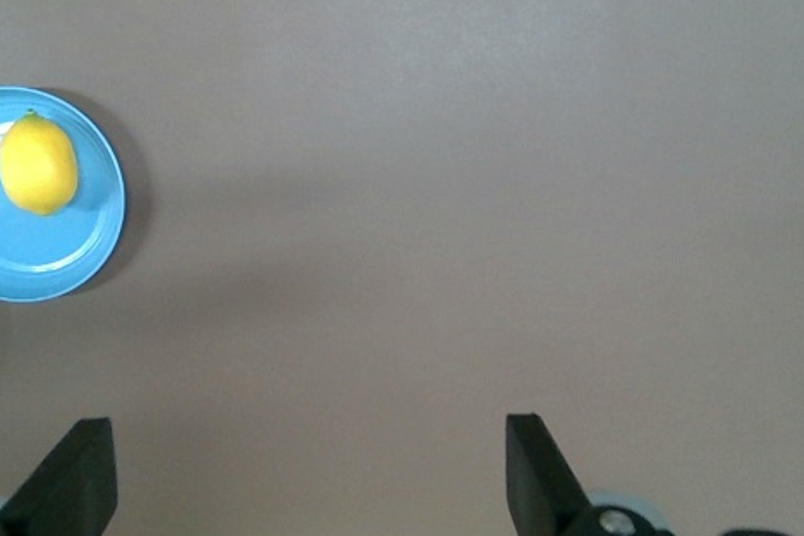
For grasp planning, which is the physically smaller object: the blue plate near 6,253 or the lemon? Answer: lemon
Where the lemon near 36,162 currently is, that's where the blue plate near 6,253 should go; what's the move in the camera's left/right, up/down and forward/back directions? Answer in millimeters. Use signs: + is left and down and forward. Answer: [-55, -83, -54]
